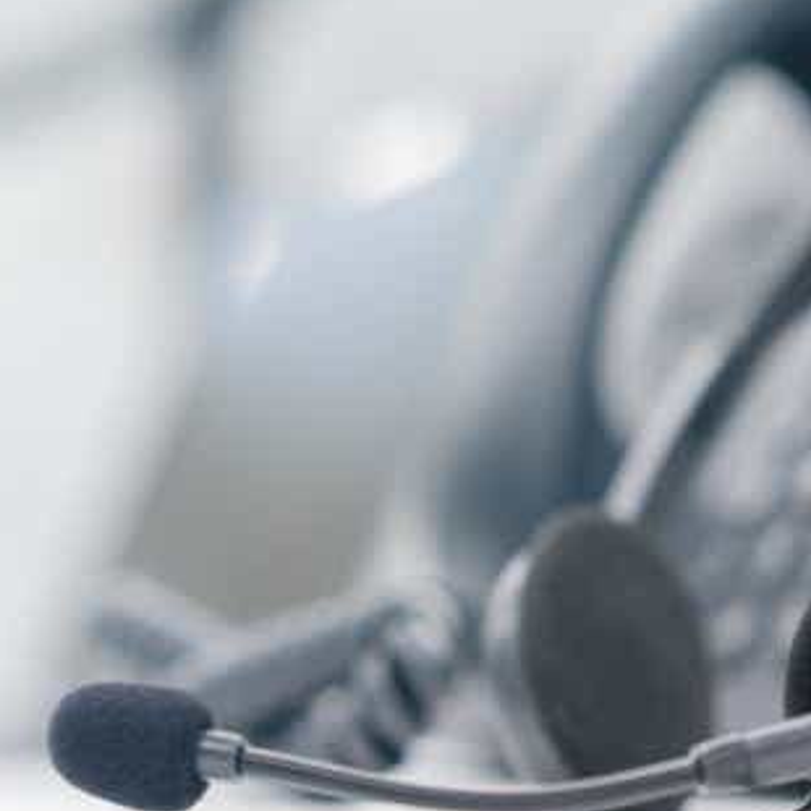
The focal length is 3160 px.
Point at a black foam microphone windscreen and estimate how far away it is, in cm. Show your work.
Pixel: (132, 744)
Endpoints: (53, 723), (207, 783)
Apparent size = √((207 − 53)² + (783 − 723)²) = 165 px
True size ≈ 2.5 cm
Distance from the camera = focal length × true size / apparent size = 3160 × 2.5 / 165 = 47.9 cm
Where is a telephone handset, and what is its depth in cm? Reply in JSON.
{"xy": [616, 168], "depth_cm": 77.5}
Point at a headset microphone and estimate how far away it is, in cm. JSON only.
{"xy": [780, 752], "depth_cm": 42.8}
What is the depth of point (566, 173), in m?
0.783
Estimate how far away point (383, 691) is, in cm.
63.1
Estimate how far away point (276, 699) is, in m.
0.627
